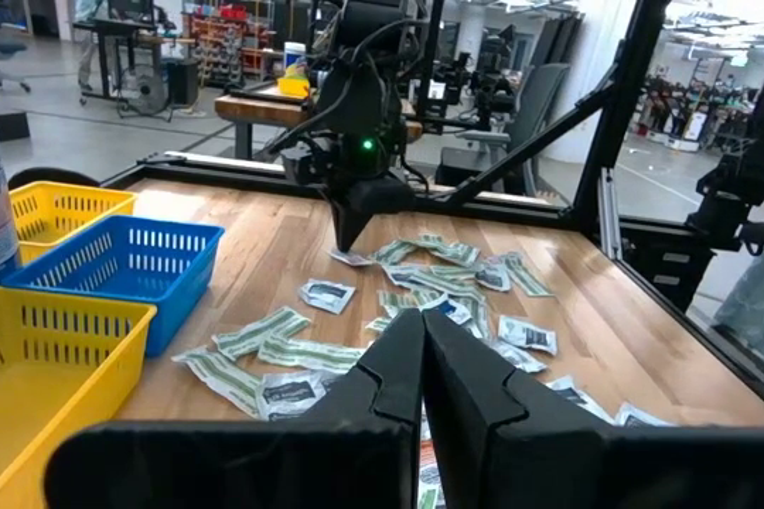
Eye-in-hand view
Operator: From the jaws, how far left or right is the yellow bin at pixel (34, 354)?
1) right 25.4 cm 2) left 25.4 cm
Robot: 2
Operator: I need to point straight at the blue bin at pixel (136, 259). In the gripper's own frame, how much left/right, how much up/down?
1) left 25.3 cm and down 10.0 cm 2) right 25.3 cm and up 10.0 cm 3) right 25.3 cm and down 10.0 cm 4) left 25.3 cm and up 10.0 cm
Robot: 1
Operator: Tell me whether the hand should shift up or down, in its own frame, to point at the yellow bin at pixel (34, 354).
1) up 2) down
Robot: 2
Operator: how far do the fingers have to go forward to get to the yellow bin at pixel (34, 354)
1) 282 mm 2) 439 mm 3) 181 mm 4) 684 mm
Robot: 3
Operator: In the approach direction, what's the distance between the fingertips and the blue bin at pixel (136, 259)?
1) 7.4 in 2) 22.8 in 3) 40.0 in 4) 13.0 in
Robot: 4
